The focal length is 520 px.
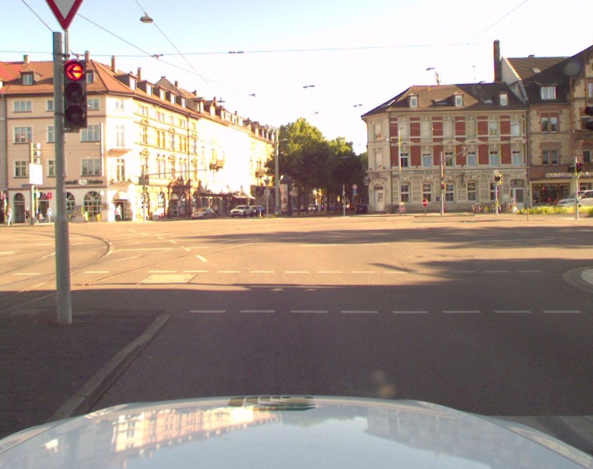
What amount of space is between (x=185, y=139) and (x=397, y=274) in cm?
6543

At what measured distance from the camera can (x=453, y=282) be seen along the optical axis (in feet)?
31.3

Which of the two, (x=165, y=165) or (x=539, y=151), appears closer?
(x=539, y=151)

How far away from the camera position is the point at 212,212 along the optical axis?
2672 inches

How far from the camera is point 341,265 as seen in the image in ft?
38.9

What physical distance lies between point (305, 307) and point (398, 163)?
52478 mm

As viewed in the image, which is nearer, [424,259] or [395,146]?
[424,259]

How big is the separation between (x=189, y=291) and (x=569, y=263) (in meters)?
8.69

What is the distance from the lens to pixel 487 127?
5822cm

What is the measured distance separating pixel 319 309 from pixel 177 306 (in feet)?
6.57

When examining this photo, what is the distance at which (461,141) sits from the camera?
58115 mm

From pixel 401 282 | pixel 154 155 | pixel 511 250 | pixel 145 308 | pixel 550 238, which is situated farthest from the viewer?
pixel 154 155

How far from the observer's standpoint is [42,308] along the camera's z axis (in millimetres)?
7099

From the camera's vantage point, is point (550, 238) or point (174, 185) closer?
point (550, 238)

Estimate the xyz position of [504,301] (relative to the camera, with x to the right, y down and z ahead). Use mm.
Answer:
(3065, 953, 8023)

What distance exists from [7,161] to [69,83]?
58.2 metres

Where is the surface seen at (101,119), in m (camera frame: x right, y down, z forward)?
(-21.86, -12.69, 55.98)

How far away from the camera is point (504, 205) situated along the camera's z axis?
58.6 metres

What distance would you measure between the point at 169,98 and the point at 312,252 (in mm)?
61591

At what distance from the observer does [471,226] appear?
25.2m

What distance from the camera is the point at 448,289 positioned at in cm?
884

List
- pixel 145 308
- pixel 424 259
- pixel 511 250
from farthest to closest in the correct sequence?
pixel 511 250 → pixel 424 259 → pixel 145 308

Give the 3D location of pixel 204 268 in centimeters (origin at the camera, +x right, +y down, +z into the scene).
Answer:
(-201, 70, 1115)
